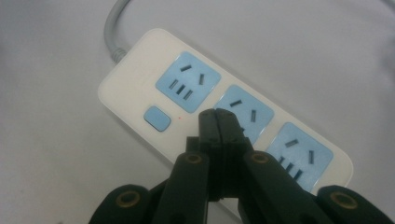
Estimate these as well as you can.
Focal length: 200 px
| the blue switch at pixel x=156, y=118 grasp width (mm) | 12 |
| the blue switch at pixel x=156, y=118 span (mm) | 18 |
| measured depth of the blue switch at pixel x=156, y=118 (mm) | 134 |
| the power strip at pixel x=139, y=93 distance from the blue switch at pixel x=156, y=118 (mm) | 21 |
